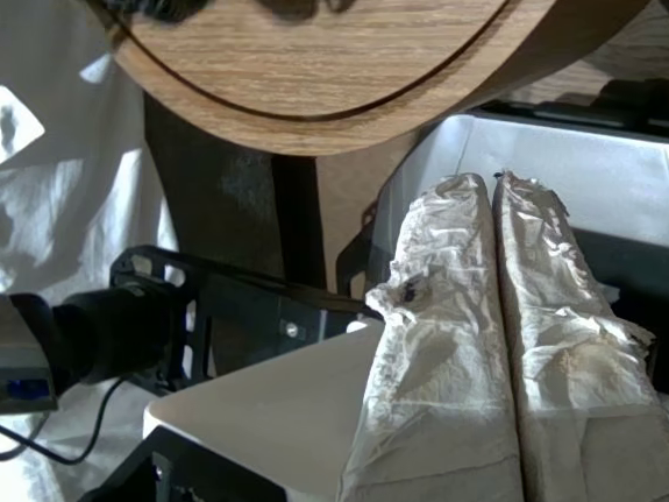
Q: Okay, how far behind the point at (x=531, y=8) does the table seen at (x=406, y=9) sit?
[a] 3.0 in
[b] 1.7 in
A: b
Q: Camera distance of the point at (x=312, y=192)?
[a] 32.7 in
[b] 47.9 in
A: b
Q: Tell me the distance between the camera and the point at (x=287, y=76).
[a] 40.2 in
[b] 15.2 in
[c] 24.7 in
[d] 9.4 in
A: b
Q: Measure how much further back the point at (x=630, y=83) is relative to the point at (x=230, y=418).
[a] 9.4 in
[b] 2.8 in
[c] 5.1 in
[d] 17.1 in
A: d
Q: Tell me the distance between the table seen at (x=406, y=9) and the point at (x=312, y=192).
[a] 35.2 in
[b] 50.0 in
A: a
